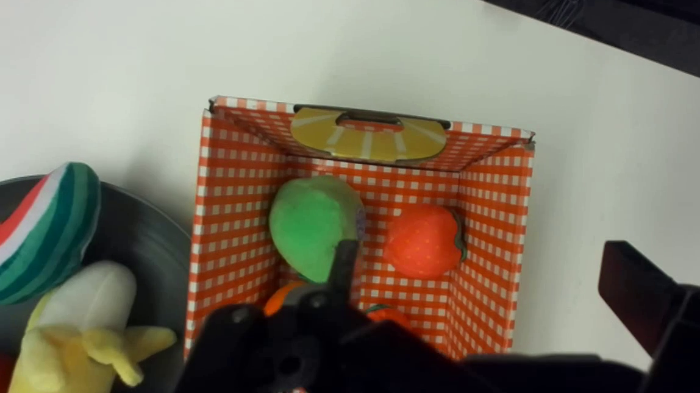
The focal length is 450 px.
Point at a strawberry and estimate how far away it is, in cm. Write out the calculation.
Position in the image: (423, 240)
Edge pixels: (419, 278), (428, 204)
Size in the image = √((428 − 419)² + (278 − 204)²) = 75 px
Physical size ≈ 4.9 cm
Depth = focal length × physical size ÷ size in the image = 450 × 4.9 ÷ 75 = 29.4 cm
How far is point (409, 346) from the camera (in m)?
0.09
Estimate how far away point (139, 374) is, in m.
0.29
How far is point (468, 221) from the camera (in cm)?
31.0
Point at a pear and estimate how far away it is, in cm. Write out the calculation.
Position in the image: (313, 224)
Edge pixels: (284, 259), (345, 181)
Size in the image = √((345 − 284)² + (259 − 181)²) = 99 px
Physical size ≈ 6.5 cm
Depth = focal length × physical size ÷ size in the image = 450 × 6.5 ÷ 99 = 29.5 cm
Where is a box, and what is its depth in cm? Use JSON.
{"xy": [234, 220], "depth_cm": 27.4}
